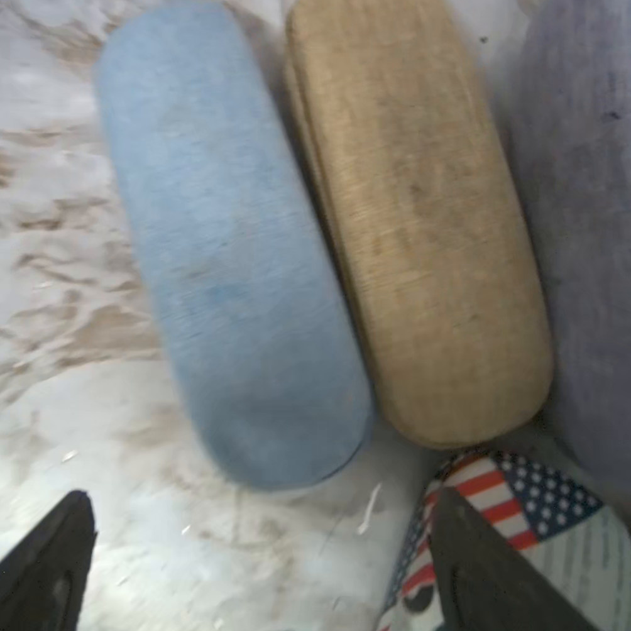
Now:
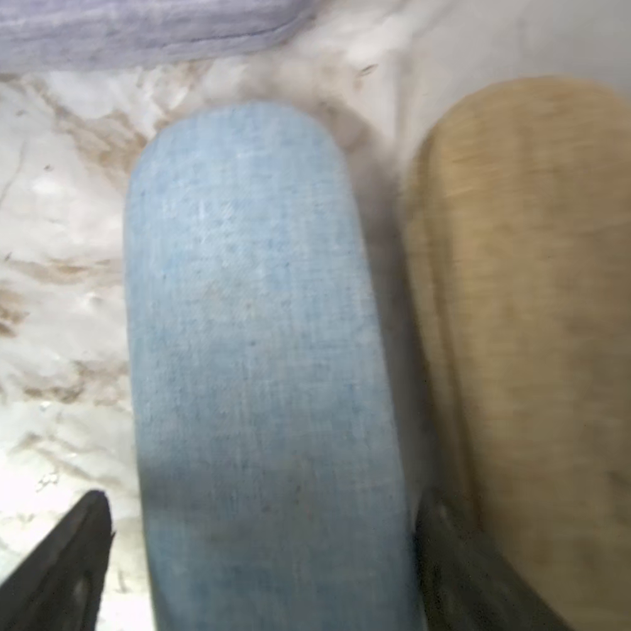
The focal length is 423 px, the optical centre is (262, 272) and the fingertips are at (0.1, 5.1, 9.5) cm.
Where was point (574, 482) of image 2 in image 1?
[390, 195]
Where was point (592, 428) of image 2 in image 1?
[398, 161]
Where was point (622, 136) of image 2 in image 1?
out of view
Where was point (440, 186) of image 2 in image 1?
[297, 33]
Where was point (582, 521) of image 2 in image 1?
[397, 218]
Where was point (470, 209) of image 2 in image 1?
[315, 42]
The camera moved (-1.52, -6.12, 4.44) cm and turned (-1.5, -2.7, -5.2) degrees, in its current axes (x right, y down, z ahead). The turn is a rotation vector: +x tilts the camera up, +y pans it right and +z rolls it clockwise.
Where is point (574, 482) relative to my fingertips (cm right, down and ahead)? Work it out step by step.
Same point in image 1: (390, 195)
Lens distortion: small
Corrected for the turn = (390, 195) rotated by (1.5, 2.7, 5.2) degrees = (420, 195)
Disparity in y = 195 − 482 = -287 px
Pixels from centre = 195 − 272 = -77 px
Depth = (focal length × move down − pixels from centre × move ahead) ÷ disparity = (423 × (-6.12) − (-77) × 4.44) ÷ (-287) = (-2588.76 − (-341.88)) ÷ (-287) = -2246.88 ÷ (-287) = 7.8 cm
Right of the camera ≈ 5.8 cm
Down from the camera ≈ 3.6 cm
Offset = (right, down, depth) − fingertips = (5.8, 3.6, 7.8) − (0.1, 5.1, 9.5) = (5.7, -1.5, -1.7) cm
If I closed now, would that point be between the fingertips? no
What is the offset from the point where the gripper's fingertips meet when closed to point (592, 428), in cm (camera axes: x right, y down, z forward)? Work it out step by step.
Same point in image 1: (398, 161)
Lens distortion: small, but non-square pixels can throw off triangulation
Estimated depth ≈ 8.6 cm
Right of the camera ≈ 6.7 cm
Down from the camera ≈ 3.0 cm
Offset = (right, down, depth) − fingertips = (6.7, 3.0, 8.6) − (0.1, 5.1, 9.5) = (6.6, -2.1, -0.9) cm
If I closed now, would that point be between the fingertips? no
